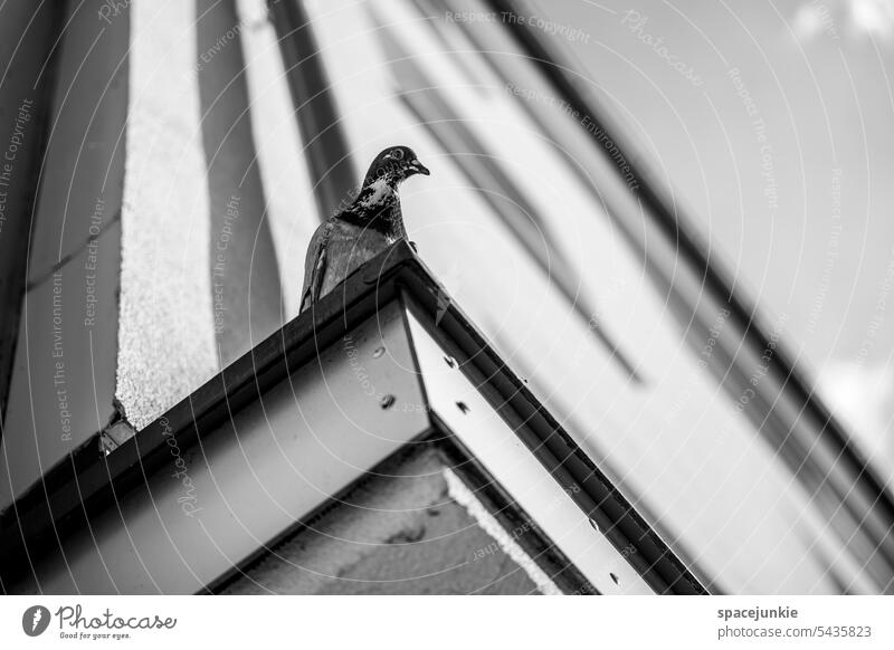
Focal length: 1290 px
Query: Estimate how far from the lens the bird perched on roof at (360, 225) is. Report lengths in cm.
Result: 166 cm.
